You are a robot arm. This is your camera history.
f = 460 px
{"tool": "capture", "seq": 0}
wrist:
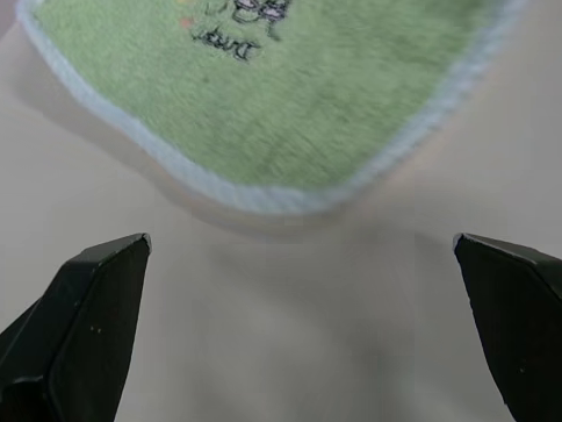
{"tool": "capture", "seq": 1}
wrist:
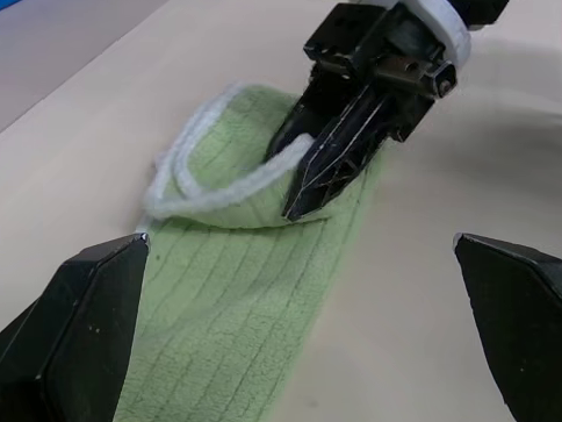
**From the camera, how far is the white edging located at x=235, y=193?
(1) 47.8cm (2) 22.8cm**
2

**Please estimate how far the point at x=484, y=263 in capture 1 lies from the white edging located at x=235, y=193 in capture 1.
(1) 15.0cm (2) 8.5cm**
1

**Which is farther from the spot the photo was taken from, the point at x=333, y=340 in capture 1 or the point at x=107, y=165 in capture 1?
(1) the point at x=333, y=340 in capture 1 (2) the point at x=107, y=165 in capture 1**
2

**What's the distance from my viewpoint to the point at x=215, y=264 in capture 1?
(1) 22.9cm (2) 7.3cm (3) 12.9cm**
1

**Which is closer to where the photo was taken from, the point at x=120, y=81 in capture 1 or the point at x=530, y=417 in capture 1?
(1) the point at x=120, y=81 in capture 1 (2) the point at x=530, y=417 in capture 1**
2

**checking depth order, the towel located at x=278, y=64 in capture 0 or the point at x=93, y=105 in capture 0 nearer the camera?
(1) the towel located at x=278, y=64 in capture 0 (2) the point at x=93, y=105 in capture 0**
1

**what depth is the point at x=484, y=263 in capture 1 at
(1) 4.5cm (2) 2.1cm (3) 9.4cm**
3

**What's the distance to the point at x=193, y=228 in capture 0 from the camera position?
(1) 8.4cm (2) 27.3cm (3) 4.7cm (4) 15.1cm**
4

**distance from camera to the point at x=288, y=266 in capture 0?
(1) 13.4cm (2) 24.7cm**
1

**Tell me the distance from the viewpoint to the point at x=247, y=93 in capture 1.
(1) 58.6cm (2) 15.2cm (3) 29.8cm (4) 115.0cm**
3

